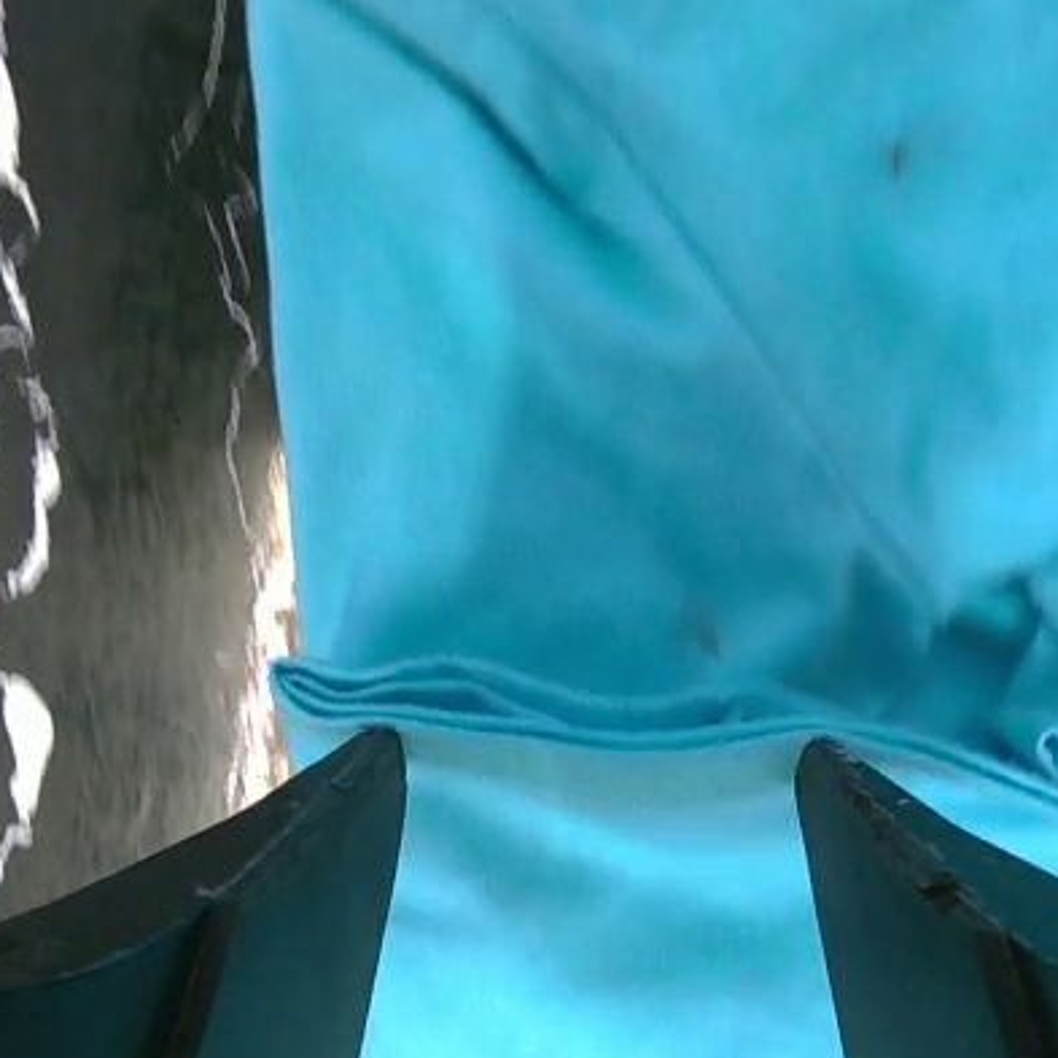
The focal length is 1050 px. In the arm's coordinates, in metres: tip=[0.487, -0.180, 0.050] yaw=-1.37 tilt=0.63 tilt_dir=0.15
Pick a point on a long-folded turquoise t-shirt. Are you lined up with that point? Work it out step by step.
Long-folded turquoise t-shirt: at (943, 375)
Spot straight below the gripper: (599, 738)
Gap right in the picture ≈ 0.050 m
Gap up in the picture ≈ 0.055 m
Picture right, in the arm's axes = (cos(yaw), sin(yaw)) = (cos(-1.37), sin(-1.37)) = (0.199, -0.980)
Picture up, in the arm's axes = (-sin(yaw), cos(yaw)) = (0.980, 0.199)
Move = gap right × picture right + gap up × picture up = 0.050 × (0.199, -0.980) + 0.055 × (0.980, 0.199) = (0.064, -0.038) m
Goal = tip + move = (0.487, -0.180) + (0.064, -0.038) = (0.551, -0.218) m
Distance to move = √(0.064² + (-0.038)²) = 0.074 m
Lined up (within 0.02 m)? 0.074 ≥ 0.02, so no
